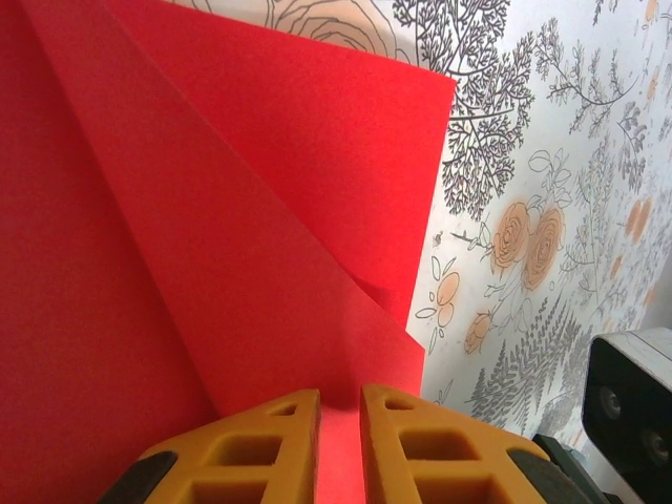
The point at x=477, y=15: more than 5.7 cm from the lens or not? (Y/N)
Y
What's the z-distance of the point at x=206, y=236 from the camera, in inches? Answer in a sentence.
The point at x=206, y=236 appears at a camera distance of 2.8 in.
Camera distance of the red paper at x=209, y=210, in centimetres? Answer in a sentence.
The range from the camera to the red paper at x=209, y=210 is 6.9 cm.
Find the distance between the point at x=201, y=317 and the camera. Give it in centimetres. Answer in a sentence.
Along the camera's viewing axis, the point at x=201, y=317 is 7.4 cm out.
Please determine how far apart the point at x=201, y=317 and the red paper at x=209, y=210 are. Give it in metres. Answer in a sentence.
The real-world distance between the point at x=201, y=317 and the red paper at x=209, y=210 is approximately 0.020 m.
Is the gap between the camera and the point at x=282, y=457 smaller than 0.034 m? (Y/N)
N
